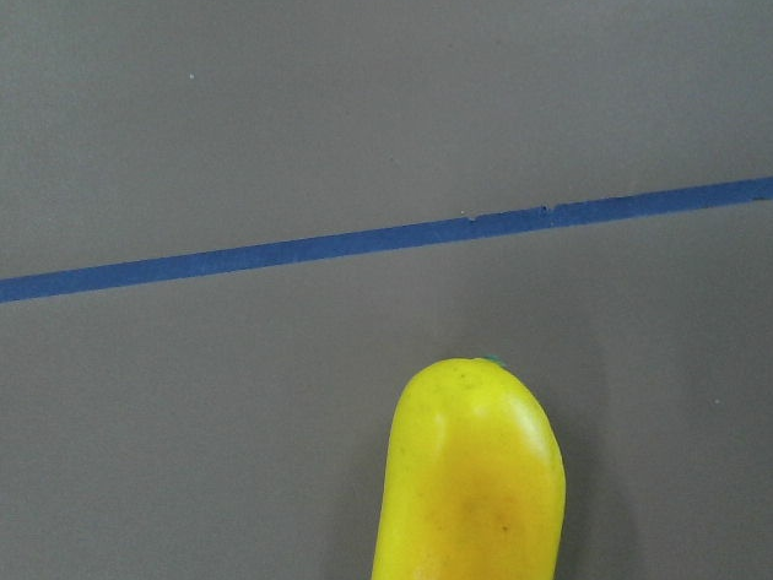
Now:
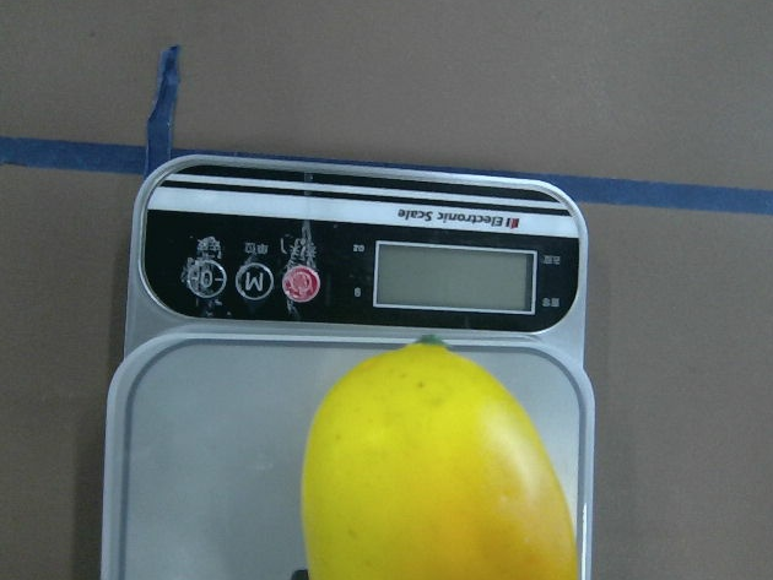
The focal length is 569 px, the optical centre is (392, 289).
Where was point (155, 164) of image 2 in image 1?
out of view
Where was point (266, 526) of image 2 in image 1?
out of view
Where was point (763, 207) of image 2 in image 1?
out of view
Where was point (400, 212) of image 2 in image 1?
out of view
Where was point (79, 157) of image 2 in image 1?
out of view
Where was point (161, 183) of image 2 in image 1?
out of view
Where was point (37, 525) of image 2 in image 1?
out of view
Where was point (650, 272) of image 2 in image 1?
out of view
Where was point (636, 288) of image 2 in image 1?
out of view
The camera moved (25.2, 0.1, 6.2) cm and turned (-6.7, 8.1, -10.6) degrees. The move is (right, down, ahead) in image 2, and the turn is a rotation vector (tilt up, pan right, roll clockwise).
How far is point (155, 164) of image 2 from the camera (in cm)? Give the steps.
Match in image 1: out of view, so can't triangulate
Estimated depth ≈ 19.4 cm
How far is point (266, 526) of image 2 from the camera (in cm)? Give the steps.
Match in image 1: out of view, so can't triangulate
Estimated depth ≈ 16.5 cm
